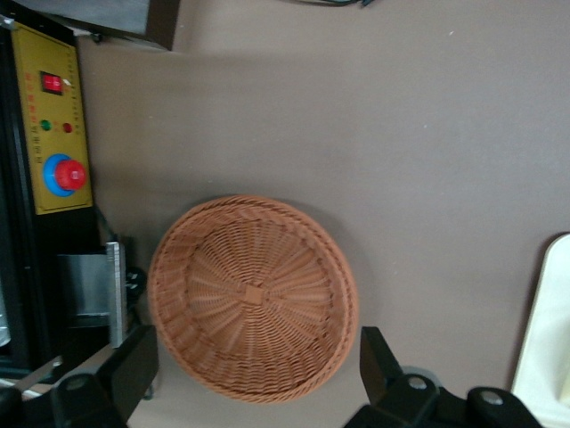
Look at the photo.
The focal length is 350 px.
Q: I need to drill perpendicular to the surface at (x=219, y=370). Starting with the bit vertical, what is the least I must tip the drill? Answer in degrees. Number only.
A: 57
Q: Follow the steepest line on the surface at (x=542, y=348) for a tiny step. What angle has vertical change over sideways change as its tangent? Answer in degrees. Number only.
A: 1
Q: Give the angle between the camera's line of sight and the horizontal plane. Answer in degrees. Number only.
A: 76
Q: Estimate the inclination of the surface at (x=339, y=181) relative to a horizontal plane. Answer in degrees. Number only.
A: 0
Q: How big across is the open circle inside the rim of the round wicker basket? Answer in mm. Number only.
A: 273
